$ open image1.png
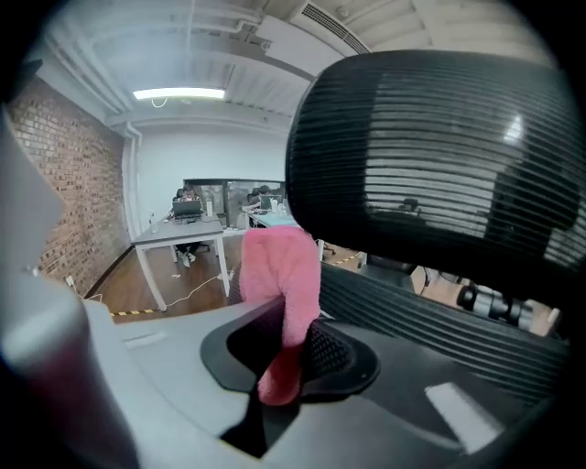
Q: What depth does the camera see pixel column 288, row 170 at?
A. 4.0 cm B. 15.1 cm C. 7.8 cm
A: C.
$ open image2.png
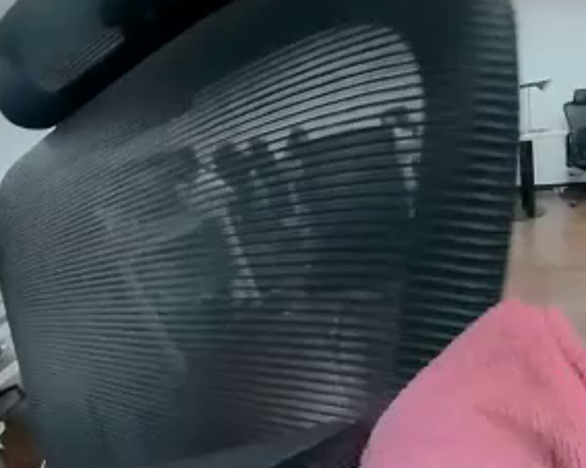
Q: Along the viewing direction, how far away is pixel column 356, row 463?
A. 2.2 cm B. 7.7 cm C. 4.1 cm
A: B.
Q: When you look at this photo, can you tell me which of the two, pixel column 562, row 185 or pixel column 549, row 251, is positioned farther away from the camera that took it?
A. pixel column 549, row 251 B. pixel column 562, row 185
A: B.
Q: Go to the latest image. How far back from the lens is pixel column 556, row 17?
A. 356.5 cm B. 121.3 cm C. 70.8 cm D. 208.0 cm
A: D.
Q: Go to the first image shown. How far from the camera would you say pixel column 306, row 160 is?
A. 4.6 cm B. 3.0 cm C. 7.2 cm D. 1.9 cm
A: C.
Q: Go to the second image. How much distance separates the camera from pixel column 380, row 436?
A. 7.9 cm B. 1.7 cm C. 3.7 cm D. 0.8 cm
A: A.
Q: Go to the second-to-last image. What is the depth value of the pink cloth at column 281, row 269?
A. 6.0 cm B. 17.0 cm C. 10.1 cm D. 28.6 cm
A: C.
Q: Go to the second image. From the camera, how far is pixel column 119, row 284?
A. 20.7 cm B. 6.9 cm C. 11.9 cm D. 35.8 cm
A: A.
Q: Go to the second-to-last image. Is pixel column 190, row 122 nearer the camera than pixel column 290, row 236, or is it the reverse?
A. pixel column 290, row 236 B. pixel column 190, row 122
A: A.
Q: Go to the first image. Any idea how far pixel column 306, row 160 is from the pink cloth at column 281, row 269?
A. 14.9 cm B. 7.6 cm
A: B.
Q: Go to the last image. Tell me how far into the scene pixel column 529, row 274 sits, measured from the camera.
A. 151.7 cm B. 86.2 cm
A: A.
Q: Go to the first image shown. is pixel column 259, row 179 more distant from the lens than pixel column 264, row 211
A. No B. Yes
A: B.
